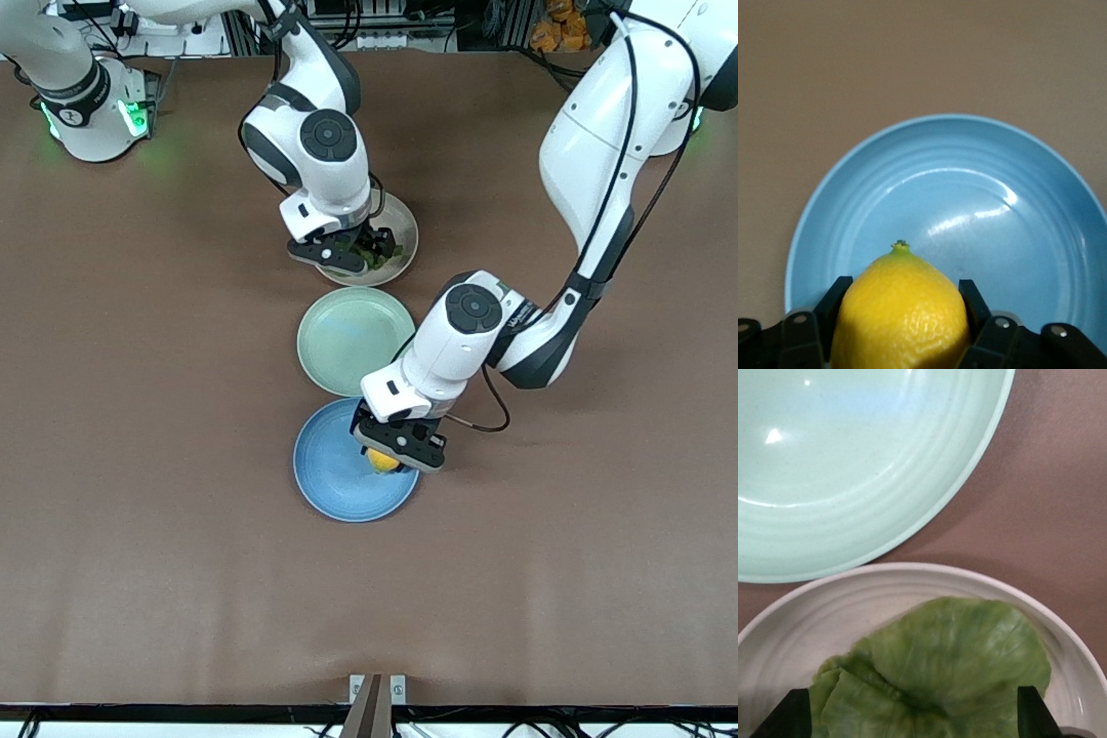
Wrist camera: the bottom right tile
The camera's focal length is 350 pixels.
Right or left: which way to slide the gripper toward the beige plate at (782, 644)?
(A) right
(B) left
B

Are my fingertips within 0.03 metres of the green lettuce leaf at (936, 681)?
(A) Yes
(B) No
A

